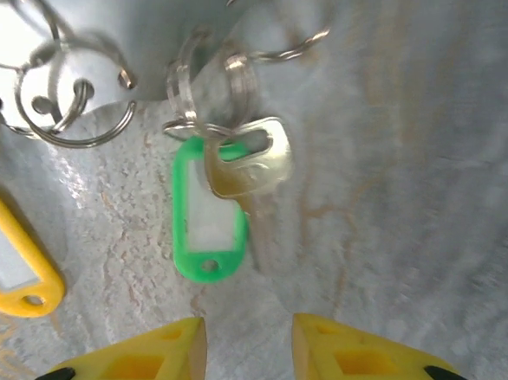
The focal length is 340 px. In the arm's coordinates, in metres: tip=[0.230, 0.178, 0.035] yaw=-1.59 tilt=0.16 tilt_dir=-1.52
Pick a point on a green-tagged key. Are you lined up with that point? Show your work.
Green-tagged key: pixel (209, 222)
Going straight down, the gripper lands at: (238, 281)
Gap right in the image ≈ -0.008 m
Gap up in the image ≈ 0.023 m
Image right, in the arm's axes = (cos(yaw), sin(yaw)) = (cos(-1.59), sin(-1.59)) = (-0.019, -1.000)
Image up, in the arm's axes = (-sin(yaw), cos(yaw)) = (1.000, -0.019)
Move = gap right * image right + gap up * image up = -0.008 * (-0.019, -1.000) + 0.023 * (1.000, -0.019) = (0.023, 0.008) m
Goal = tip + move = (0.230, 0.178) + (0.023, 0.008) = (0.253, 0.186) m
Distance to move = sqrt(0.023^2 + 0.008^2) = 0.024 m
Lined up (within 0.02 m)? 0.024 >= 0.02, so no
